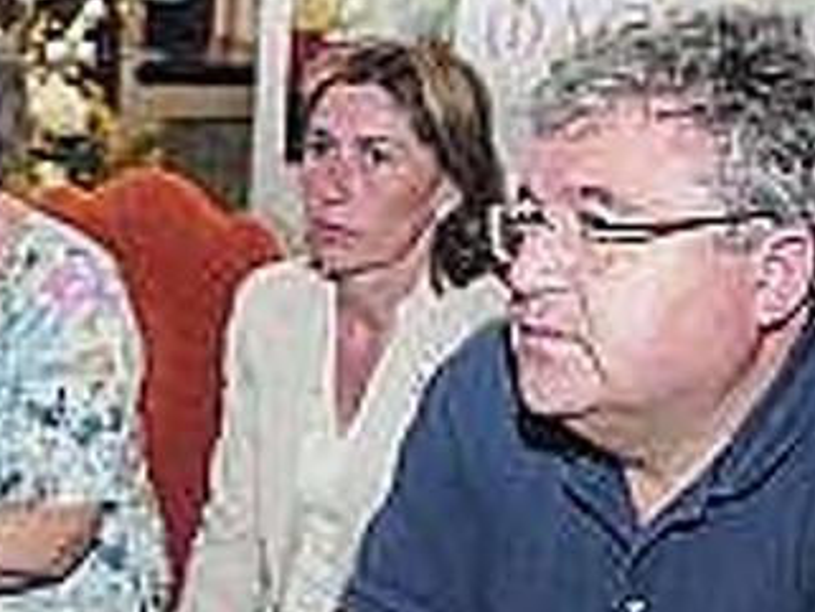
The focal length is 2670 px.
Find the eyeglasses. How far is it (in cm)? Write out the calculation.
Pixel: (595, 229)
Edge pixels: (491, 232), (775, 217)
Apparent size = sqrt((775 - 491)^2 + (232 - 217)^2) = 284 px
Physical size ≈ 18.7 cm
Depth = focal length * physical size / apparent size = 2670 * 18.7 / 284 = 175.8 cm
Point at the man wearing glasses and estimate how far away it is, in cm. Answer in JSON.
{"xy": [676, 608], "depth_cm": 183.5}
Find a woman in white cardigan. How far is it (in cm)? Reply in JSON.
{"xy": [336, 351], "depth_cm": 270.1}
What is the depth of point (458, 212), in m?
2.63
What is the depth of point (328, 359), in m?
2.70
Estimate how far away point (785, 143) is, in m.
1.72
